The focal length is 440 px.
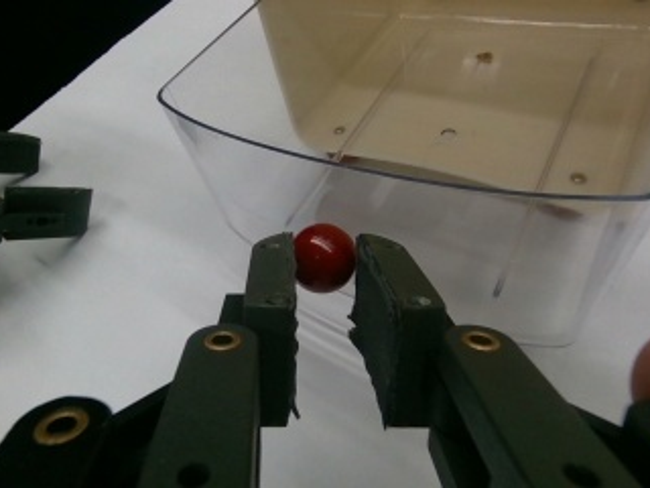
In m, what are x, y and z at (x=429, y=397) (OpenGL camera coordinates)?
(0.018, -0.027, -0.079)

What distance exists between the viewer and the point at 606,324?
143mm

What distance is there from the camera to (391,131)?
0.20m

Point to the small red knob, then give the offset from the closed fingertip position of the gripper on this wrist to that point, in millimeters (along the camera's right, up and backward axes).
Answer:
(326,255), offset (0, 4, 5)

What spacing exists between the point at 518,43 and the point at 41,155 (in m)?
0.29

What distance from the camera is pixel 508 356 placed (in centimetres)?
6.9

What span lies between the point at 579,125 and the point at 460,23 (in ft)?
0.33

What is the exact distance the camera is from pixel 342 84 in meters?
0.22

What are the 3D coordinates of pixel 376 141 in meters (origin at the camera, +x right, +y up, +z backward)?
(0.022, 0.045, -0.195)

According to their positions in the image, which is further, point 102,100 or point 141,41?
point 141,41

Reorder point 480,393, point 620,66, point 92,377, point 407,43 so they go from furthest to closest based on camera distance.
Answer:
point 407,43
point 620,66
point 92,377
point 480,393

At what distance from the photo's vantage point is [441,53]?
228mm

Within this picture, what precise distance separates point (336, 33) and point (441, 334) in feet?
0.56

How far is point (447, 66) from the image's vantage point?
0.725ft

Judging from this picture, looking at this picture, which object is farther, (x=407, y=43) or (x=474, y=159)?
(x=407, y=43)

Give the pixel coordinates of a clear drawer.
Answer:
(470, 131)

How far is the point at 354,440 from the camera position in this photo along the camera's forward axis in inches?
5.35

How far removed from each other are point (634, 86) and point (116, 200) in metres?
0.24

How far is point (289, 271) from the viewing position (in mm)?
87
